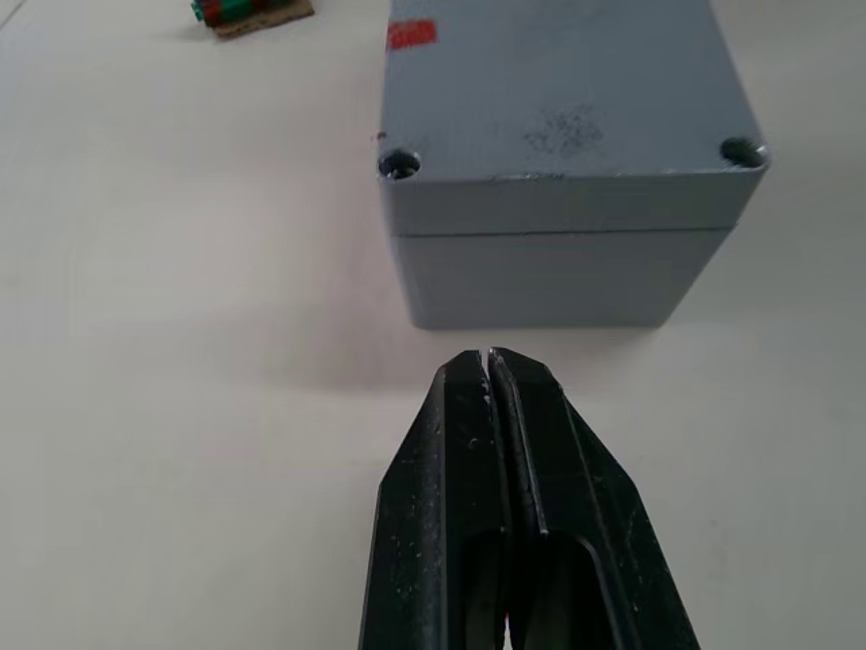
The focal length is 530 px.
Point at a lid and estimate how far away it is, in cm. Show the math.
Position in the image: (568, 103)
Endpoints: (384, 93), (737, 83)
Span in the image = √((737 − 384)² + (93 − 83)²) = 353 px
Actual span ≈ 7.3 cm
Distance from the camera = focal length × actual span / span in the image = 530 × 7.3 / 353 = 11.0 cm
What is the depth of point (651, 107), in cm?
10.5
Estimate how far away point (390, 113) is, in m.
0.108
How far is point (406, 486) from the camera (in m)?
0.064
